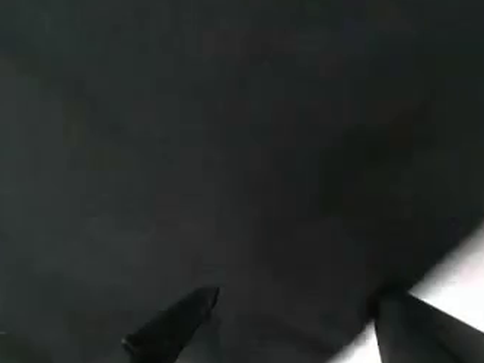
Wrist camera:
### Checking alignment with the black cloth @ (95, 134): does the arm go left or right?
left

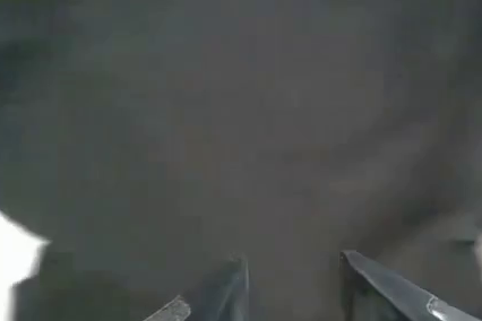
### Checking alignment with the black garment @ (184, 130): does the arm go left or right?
left

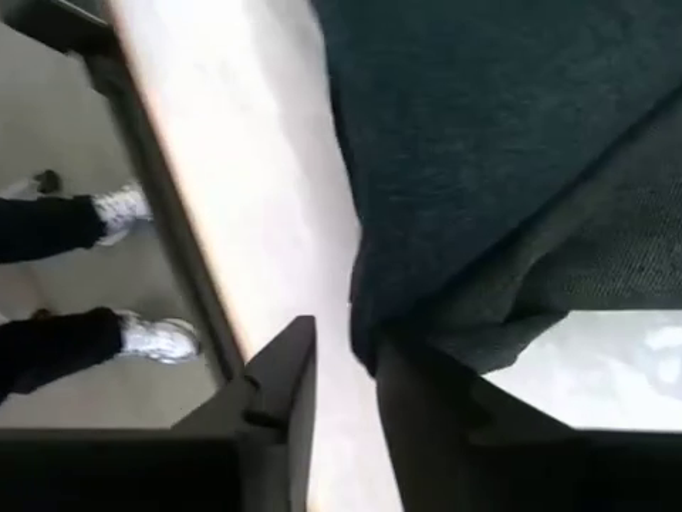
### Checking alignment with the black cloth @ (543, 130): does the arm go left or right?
right

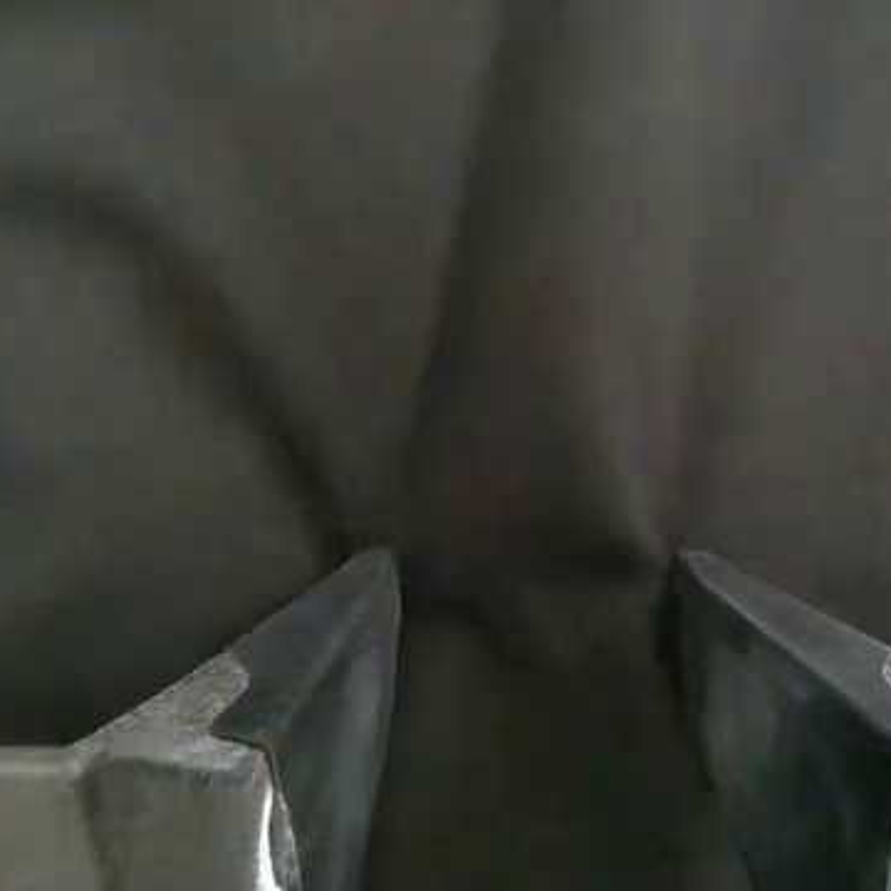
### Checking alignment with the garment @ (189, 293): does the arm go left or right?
left

